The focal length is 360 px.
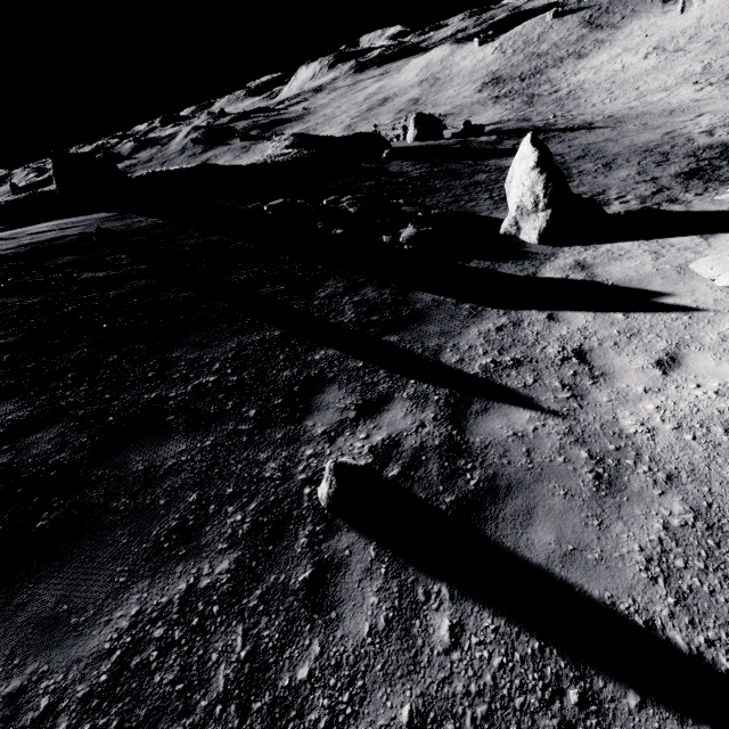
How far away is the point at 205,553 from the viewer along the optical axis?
3314 mm

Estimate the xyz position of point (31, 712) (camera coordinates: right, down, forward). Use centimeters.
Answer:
(-221, 231, 242)

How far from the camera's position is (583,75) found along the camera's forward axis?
204ft

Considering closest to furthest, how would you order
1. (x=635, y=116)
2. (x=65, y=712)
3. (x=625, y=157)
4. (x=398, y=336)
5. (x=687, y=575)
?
(x=65, y=712), (x=687, y=575), (x=398, y=336), (x=625, y=157), (x=635, y=116)

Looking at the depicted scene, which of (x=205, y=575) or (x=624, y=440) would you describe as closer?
(x=205, y=575)

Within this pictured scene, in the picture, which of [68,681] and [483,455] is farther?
[483,455]

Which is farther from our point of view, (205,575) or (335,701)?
(205,575)

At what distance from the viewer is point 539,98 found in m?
58.5

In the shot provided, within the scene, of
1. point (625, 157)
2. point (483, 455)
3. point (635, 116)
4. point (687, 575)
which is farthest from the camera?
point (635, 116)

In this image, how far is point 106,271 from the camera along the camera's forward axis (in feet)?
28.1

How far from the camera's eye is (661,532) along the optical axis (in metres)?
3.25

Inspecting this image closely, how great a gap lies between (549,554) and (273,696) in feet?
7.89

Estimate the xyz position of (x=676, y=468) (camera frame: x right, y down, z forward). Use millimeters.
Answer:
(3207, 1073, 3752)

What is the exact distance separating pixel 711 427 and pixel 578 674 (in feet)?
10.3

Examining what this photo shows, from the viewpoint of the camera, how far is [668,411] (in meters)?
4.30

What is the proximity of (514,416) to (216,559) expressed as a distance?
3.65 meters

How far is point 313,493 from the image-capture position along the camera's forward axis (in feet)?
12.6

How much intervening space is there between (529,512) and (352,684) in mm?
2086

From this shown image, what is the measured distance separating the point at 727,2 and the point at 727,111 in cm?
5686

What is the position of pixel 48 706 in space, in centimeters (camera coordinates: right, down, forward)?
(-212, 229, 244)

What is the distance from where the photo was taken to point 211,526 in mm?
3527

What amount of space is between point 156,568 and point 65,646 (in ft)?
2.30

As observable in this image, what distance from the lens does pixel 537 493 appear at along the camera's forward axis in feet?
12.0
